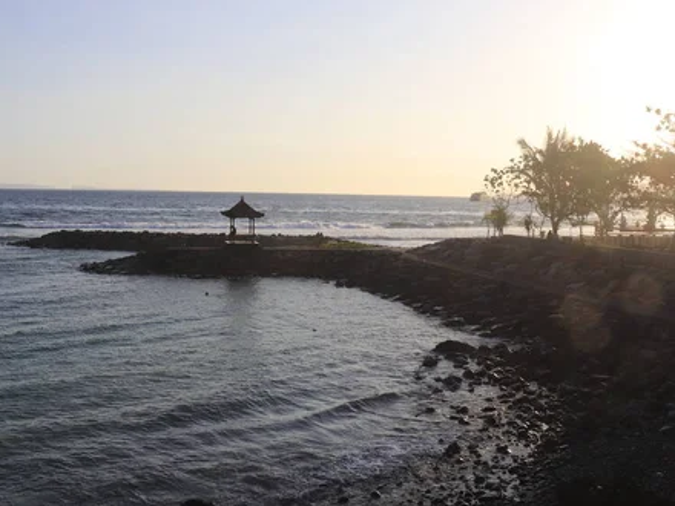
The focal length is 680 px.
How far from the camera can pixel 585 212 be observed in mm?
38318

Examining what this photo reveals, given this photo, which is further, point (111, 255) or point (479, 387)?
point (111, 255)

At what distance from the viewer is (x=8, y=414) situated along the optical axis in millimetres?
13139

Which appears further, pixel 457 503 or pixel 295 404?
pixel 295 404

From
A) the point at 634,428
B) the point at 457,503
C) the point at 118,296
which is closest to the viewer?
the point at 457,503

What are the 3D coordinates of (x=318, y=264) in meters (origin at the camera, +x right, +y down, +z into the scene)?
(-1.18, 0.70, 40.91)

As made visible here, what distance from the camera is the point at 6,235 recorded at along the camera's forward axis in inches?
2338

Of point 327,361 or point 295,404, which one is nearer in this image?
point 295,404

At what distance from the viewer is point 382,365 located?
18.8 m

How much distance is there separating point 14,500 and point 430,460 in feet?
22.2

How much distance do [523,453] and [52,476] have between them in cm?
804

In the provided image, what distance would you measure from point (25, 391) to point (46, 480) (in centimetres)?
483

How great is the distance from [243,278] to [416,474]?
27.5 meters

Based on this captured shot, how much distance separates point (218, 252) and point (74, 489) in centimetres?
3218

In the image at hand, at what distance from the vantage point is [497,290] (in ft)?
98.1

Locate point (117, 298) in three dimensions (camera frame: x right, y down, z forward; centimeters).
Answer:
(-953, 197, 2869)

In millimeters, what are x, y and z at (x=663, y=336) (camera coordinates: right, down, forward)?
(9004, 2315, 19493)

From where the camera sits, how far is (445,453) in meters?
12.2

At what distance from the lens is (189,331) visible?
22.3 meters

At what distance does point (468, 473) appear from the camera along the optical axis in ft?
37.4

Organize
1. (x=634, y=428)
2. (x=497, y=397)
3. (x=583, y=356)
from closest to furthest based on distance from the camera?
(x=634, y=428) → (x=497, y=397) → (x=583, y=356)

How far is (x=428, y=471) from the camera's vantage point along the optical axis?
453 inches

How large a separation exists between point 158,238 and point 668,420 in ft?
148
